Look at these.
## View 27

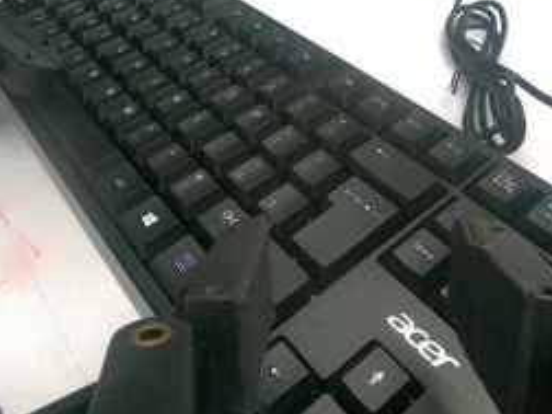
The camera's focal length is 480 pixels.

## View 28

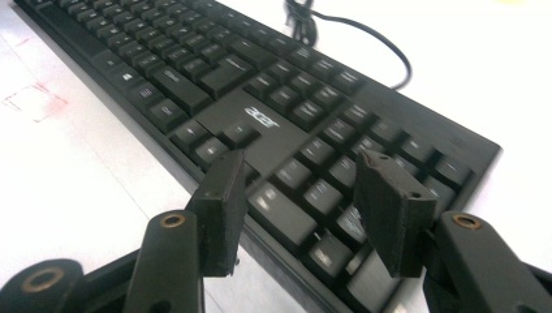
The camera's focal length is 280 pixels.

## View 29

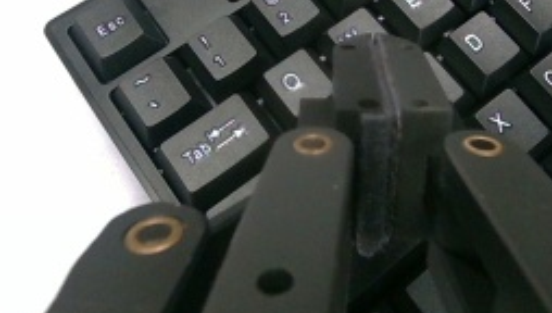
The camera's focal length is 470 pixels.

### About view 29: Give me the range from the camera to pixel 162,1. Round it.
12 cm

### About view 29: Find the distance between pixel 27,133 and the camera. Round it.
14 cm

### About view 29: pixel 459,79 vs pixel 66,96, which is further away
pixel 66,96

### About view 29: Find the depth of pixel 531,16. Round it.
11 cm

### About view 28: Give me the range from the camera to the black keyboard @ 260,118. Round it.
17 cm

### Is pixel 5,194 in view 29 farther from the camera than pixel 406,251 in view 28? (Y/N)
Y

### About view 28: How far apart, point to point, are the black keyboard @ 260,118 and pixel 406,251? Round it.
12 cm

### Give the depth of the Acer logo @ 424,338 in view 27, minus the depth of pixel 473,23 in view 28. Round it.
-14 cm

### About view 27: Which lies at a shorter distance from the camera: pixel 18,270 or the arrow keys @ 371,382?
the arrow keys @ 371,382

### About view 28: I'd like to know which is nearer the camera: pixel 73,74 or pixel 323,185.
pixel 323,185

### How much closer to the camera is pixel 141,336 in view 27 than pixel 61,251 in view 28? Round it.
7 cm

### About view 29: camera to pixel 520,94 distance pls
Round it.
11 cm

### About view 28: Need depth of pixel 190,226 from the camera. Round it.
7 cm

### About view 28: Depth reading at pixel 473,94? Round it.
21 cm

